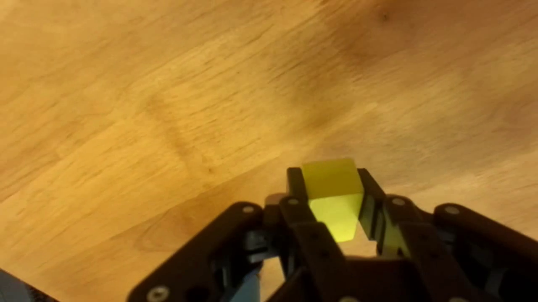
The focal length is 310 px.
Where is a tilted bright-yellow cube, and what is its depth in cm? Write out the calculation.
Location: (337, 212)
Edge pixels: (328, 159), (345, 241)
Apparent size = √((345 - 328)² + (241 - 159)²) = 84 px
Actual size ≈ 4.3 cm
Distance from the camera = focal length · actual size / apparent size = 310 · 4.3 / 84 = 15.9 cm
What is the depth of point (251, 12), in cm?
15.7
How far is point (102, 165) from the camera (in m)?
0.228
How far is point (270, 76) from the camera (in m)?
0.176
